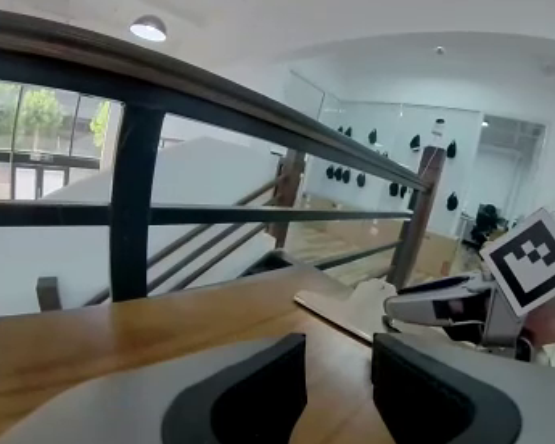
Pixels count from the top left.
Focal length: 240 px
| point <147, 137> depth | 14 inches |
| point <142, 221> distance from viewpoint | 15 inches |
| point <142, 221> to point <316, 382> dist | 13 inches |
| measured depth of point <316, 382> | 8 inches |
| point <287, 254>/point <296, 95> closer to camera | point <287, 254> |
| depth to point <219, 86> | 15 inches |
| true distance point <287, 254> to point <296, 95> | 105 inches |
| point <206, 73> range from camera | 14 inches |
